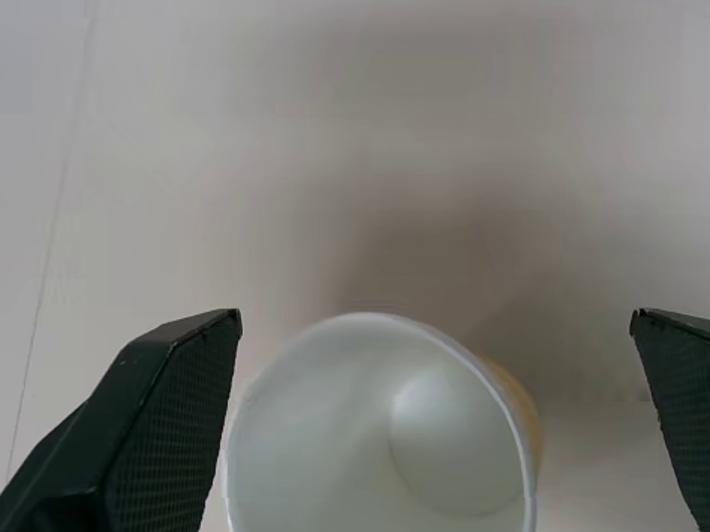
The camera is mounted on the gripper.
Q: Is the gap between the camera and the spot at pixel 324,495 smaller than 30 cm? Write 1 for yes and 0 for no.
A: 1
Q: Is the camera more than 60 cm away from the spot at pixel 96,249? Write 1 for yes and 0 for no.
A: 0
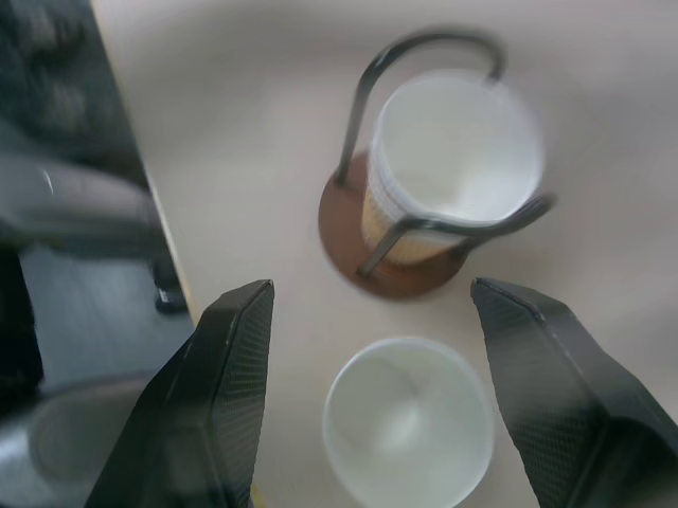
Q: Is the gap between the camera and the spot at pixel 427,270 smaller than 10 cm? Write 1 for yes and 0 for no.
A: 0
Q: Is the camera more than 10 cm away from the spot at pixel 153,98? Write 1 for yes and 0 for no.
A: 1
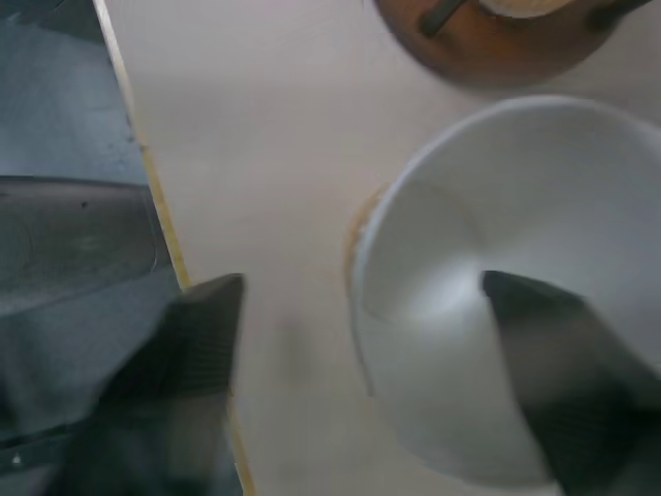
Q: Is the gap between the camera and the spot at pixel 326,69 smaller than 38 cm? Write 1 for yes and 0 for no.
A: 1
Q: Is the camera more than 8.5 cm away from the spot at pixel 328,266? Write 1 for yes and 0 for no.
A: 1
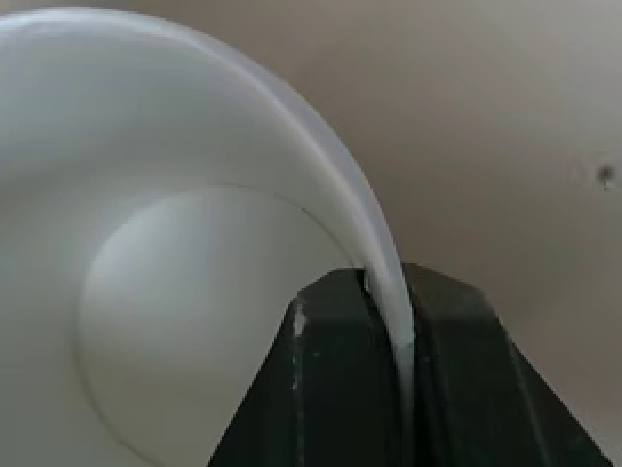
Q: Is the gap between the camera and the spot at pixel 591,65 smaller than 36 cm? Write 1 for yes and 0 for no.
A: 1
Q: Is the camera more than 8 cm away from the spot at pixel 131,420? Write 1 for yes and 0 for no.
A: 1
